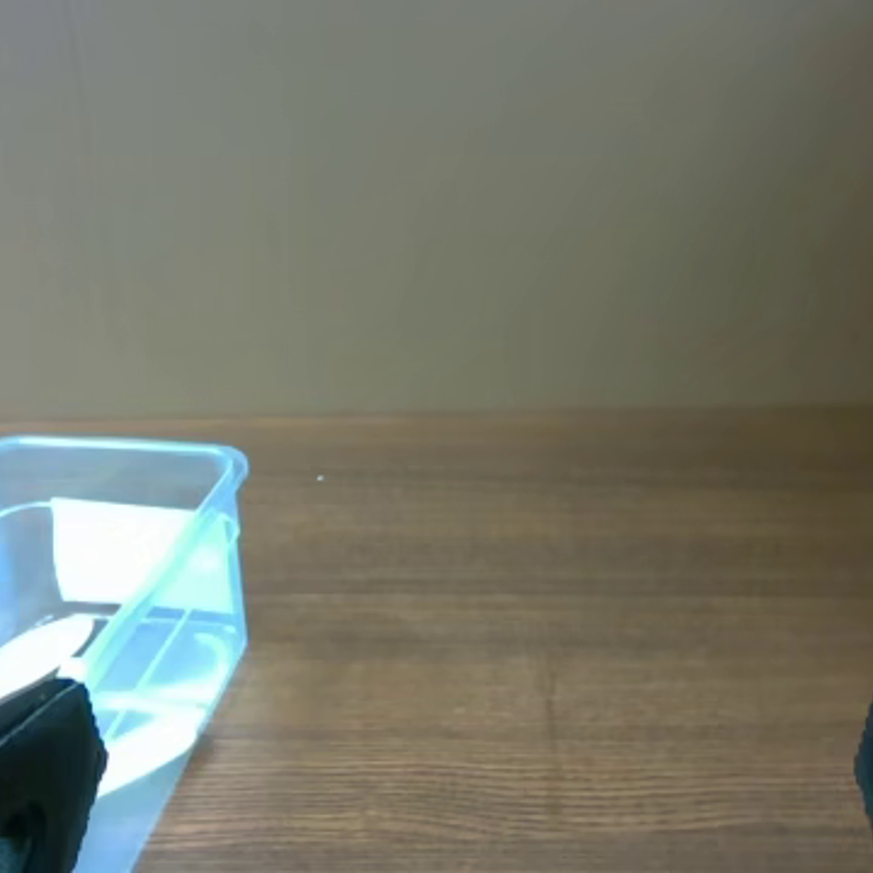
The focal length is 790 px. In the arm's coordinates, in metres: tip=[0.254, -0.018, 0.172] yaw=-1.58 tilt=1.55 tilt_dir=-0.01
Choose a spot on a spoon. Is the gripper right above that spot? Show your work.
Spoon: pixel (35, 653)
Where the gripper would land: below the image
Error right in the image ≈ -0.206 m
Error up in the image ≈ 0.212 m
Image right, in the arm's axes = (cos(yaw), sin(yaw)) = (cos(-1.58), sin(-1.58)) = (-0.009, -1.000)
Image up, in the arm's axes = (-sin(yaw), cos(yaw)) = (1.000, -0.009)
Move = error right × image right + error up × image up = -0.206 × (-0.009, -1.000) + 0.212 × (1.000, -0.009) = (0.214, 0.204) m
Target = tip + move = (0.254, -0.018) + (0.214, 0.204) = (0.468, 0.186) m
Distance to move = √(0.214² + 0.204²) = 0.296 m
Lined up (within 0.02 m)? 0.296 ≥ 0.02, so no
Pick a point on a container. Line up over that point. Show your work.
Container: pixel (66, 534)
Where the gripper would land: below the image
Error right in the image ≈ -0.199 m
Error up in the image ≈ 0.247 m
Image right, in the arm's axes = (cos(yaw), sin(yaw)) = (cos(-1.58), sin(-1.58)) = (-0.009, -1.000)
Image up, in the arm's axes = (-sin(yaw), cos(yaw)) = (1.000, -0.009)
Move = error right × image right + error up × image up = -0.199 × (-0.009, -1.000) + 0.247 × (1.000, -0.009) = (0.249, 0.197) m
Target = tip + move = (0.254, -0.018) + (0.249, 0.197) = (0.503, 0.179) m
Distance to move = √(0.249² + 0.197²) = 0.318 m
Lined up to begin with (within 0.02 m)? 0.318 ≥ 0.02, so no
